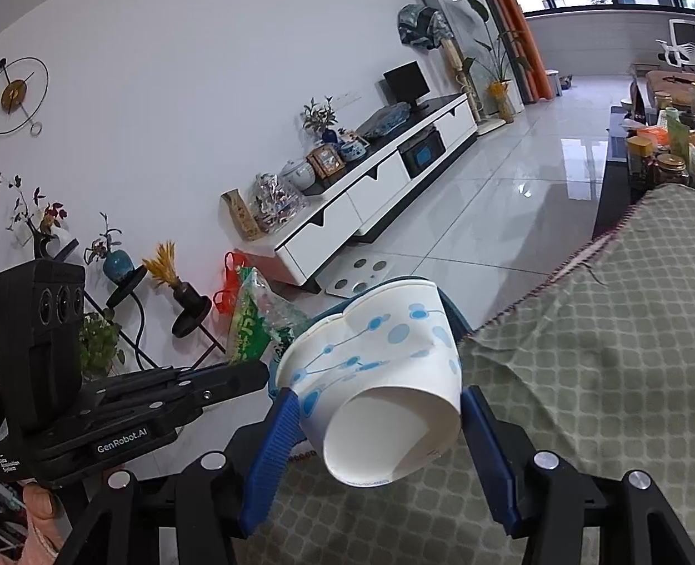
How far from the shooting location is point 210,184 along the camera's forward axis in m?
1.56

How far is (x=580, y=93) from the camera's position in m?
2.44

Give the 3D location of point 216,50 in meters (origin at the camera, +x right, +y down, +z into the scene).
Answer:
(-0.735, -1.259, 1.434)

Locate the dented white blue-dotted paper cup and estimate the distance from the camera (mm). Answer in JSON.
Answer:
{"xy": [378, 375], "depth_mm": 107}

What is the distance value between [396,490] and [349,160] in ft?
6.12

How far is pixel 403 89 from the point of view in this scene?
7.353 ft

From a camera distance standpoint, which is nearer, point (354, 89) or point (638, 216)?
point (638, 216)

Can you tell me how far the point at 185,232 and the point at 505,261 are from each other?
4.757 feet

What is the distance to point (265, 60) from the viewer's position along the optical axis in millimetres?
1624

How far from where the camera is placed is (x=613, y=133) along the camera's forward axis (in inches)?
36.16

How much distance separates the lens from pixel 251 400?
136.0 cm

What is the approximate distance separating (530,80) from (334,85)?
6.647 ft

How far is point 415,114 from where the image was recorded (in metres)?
2.19

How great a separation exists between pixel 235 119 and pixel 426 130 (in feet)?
3.91

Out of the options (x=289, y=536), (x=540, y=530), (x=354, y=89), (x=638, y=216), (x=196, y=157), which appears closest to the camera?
(x=540, y=530)

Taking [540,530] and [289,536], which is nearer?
[540,530]

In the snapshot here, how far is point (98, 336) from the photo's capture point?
44.11 inches

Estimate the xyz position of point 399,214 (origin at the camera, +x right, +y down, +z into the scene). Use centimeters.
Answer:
(30.6, -40.4, 198.7)
